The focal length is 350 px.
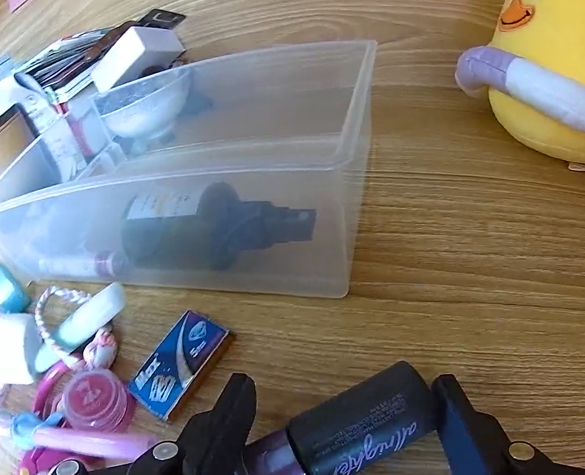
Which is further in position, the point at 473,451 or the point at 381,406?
the point at 381,406

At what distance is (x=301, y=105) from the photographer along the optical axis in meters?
0.249

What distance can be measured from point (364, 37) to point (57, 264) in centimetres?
31.4

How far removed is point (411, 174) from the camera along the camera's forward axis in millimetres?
210

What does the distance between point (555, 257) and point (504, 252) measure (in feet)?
0.096

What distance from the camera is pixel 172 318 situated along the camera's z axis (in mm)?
165

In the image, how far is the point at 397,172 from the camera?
0.214 meters

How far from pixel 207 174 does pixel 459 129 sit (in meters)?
0.215

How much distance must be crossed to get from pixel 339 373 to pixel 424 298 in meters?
0.050

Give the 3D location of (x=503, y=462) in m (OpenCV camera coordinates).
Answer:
(0.047, 0.049, 0.057)

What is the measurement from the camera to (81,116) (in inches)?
11.59

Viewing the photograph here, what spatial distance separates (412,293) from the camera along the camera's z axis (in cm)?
14.7

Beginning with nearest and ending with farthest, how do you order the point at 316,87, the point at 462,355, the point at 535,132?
1. the point at 462,355
2. the point at 535,132
3. the point at 316,87

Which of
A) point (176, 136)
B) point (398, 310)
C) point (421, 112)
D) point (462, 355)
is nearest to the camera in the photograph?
point (462, 355)

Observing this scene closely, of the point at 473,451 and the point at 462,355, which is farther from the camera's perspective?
the point at 462,355

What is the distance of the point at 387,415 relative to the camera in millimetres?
93

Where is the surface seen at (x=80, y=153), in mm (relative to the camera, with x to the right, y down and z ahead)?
(-233, -100, 330)

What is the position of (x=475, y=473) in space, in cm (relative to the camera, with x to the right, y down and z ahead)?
(4.1, 5.3, 6.0)

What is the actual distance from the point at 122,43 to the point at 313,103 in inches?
8.07

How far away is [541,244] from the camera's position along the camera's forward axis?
15.1 centimetres

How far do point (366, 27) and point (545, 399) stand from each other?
326 millimetres

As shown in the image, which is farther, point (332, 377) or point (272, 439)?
point (332, 377)

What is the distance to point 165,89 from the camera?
10.25 inches
